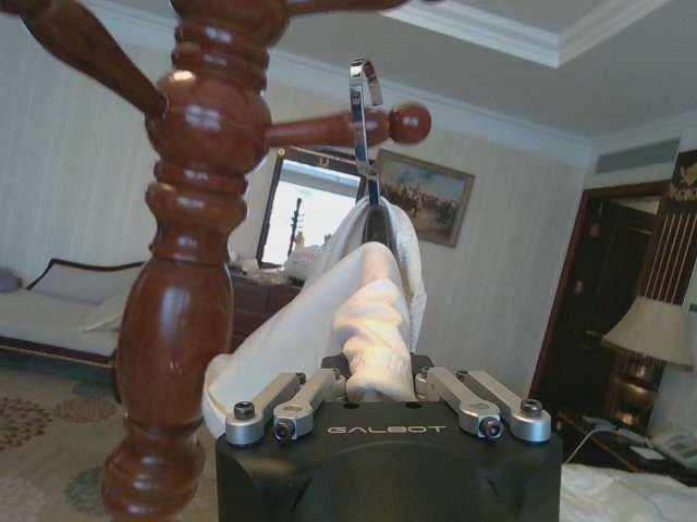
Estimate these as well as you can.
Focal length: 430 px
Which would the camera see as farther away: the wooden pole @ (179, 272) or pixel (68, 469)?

pixel (68, 469)

